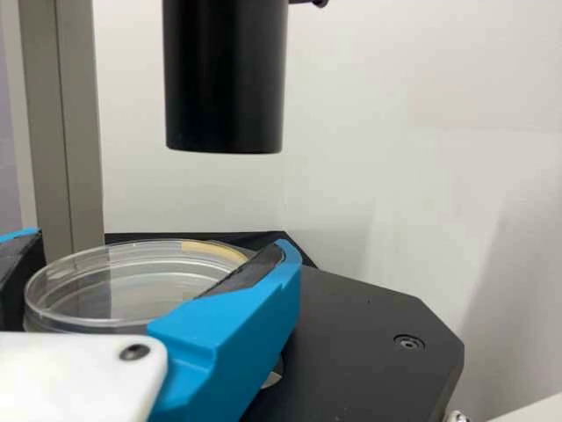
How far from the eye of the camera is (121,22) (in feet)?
1.87

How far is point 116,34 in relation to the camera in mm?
572

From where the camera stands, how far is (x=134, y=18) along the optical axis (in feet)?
1.87

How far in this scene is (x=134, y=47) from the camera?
58.3 cm

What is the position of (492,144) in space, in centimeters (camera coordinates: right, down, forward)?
(16.2, -5.0, 30.6)

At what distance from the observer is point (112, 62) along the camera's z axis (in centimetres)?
58.3

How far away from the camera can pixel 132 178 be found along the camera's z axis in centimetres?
63.8

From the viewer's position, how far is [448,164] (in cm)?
35.3

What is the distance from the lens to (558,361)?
0.867 ft

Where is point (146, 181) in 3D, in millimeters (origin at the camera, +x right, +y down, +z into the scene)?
(-219, -46, 644)

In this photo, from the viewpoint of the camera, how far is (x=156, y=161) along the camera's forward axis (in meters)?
0.64

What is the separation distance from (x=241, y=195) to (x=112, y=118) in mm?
236

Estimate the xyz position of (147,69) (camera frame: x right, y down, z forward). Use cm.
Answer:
(-19.9, -21.1, 59.5)
